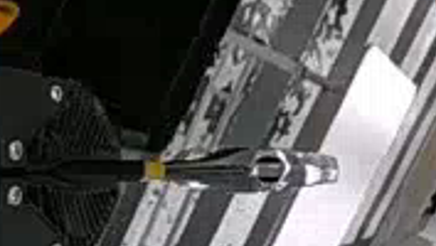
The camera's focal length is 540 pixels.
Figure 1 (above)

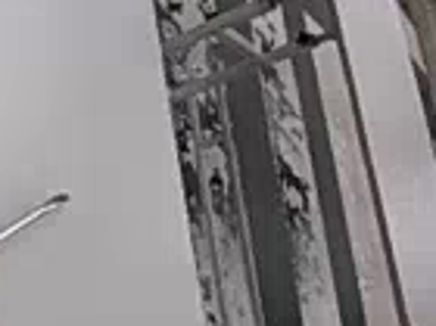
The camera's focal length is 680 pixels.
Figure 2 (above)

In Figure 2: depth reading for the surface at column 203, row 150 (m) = 2.27
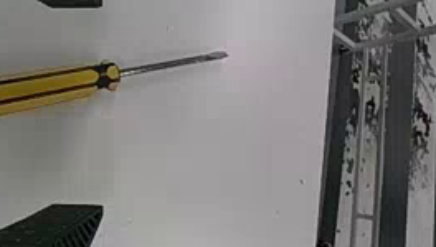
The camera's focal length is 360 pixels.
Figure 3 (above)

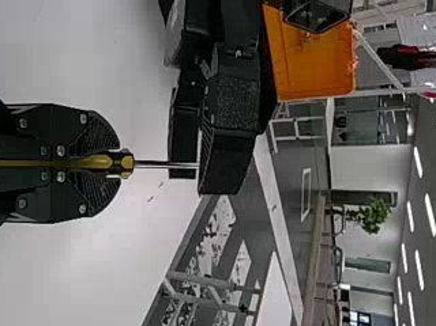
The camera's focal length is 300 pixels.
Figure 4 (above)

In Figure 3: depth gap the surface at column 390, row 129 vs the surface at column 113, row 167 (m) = 1.82
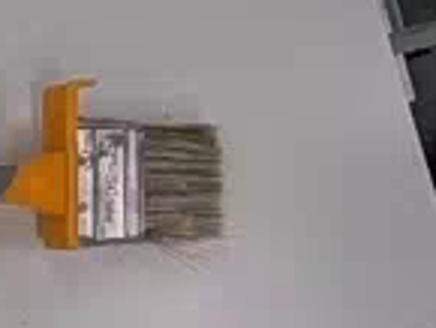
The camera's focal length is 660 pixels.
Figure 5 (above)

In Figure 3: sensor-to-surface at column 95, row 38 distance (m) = 0.25
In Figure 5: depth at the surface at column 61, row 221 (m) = 0.25
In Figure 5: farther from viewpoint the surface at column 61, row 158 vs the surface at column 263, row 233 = surface at column 263, row 233
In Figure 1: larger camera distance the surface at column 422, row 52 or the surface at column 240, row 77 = surface at column 422, row 52
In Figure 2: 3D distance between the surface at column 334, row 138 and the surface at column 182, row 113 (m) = 1.55
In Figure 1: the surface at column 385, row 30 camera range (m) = 3.32
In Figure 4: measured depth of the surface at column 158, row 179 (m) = 0.55
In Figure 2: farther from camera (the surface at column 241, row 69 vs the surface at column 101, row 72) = surface at column 241, row 69
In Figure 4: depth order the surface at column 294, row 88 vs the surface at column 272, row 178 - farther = surface at column 272, row 178
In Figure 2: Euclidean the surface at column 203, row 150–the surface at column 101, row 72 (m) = 1.73
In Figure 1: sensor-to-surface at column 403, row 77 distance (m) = 1.41
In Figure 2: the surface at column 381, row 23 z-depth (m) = 1.58
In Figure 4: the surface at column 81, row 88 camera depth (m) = 0.40
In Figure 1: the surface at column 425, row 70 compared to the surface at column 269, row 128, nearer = surface at column 269, row 128
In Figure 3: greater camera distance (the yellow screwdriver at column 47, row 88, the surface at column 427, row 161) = surface at column 427, row 161
